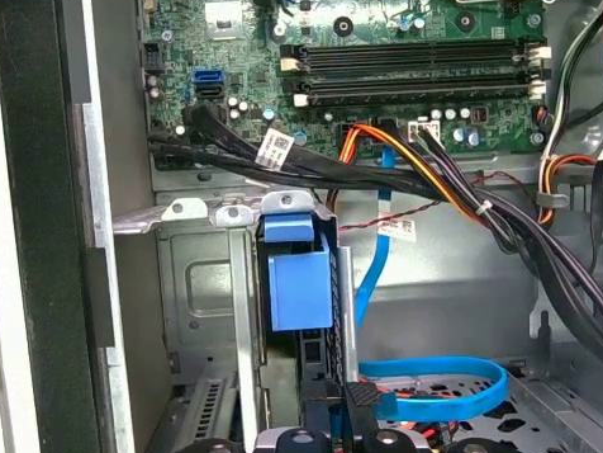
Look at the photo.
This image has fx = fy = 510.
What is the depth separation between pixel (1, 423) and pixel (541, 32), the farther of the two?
Around 5.7 inches deeper.
